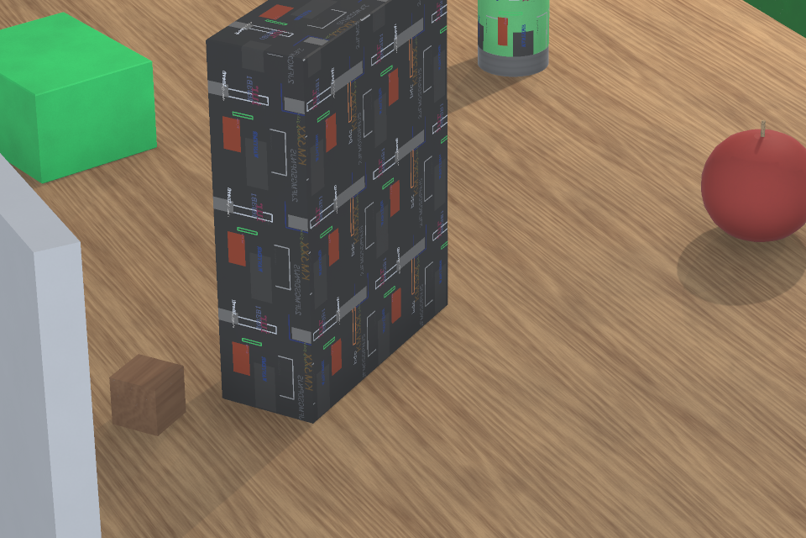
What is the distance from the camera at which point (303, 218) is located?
4.786 ft

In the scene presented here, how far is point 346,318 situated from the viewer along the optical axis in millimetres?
1522

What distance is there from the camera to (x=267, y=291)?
149.2 cm

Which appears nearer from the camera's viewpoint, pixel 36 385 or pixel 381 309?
pixel 36 385

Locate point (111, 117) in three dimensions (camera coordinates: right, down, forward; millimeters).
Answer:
(-188, -98, 1801)

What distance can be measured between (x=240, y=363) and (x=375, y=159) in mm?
134

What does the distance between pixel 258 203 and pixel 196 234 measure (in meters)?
0.257

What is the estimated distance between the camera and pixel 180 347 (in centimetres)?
159.3

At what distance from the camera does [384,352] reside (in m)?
1.573

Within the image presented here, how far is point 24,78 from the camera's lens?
1780 mm

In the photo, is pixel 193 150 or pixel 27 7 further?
pixel 27 7

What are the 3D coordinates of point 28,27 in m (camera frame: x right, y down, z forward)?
(-0.249, -0.161, 1.856)

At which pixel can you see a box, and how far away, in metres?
(71, 98), 1.776 metres

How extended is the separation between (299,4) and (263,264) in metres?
0.139

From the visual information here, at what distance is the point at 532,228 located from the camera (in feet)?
5.654

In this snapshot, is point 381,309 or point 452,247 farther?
point 452,247

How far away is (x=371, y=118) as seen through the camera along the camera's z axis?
4.912 ft

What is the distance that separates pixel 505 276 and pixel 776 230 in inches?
6.52
